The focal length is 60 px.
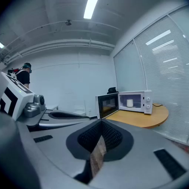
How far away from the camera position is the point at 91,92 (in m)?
2.18

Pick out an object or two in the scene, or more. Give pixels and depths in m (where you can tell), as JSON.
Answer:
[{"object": "cup", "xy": [130, 103], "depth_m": 0.640}, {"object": "person", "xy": [23, 75]}]

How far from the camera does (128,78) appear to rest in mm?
1485

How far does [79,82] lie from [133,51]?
2.06 m

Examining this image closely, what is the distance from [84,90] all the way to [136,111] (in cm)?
183.3

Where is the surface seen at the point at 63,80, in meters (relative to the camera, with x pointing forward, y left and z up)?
(1.978, 1.161, 0.528)

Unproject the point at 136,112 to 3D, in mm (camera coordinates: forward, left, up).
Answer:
(565, -517, -230)

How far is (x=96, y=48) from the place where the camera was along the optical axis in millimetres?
2219

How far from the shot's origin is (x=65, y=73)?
1984mm

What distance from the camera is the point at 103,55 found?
90.23 inches

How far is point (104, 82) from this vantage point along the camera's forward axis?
89.57 inches

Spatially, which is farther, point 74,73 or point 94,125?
point 74,73

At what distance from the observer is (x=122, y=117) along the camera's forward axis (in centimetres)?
52.2

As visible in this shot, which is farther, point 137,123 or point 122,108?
point 122,108

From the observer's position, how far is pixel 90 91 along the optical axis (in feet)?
7.11

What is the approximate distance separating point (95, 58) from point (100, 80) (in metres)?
1.03

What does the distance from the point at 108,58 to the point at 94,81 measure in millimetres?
1405

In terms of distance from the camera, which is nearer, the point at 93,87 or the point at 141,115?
the point at 141,115
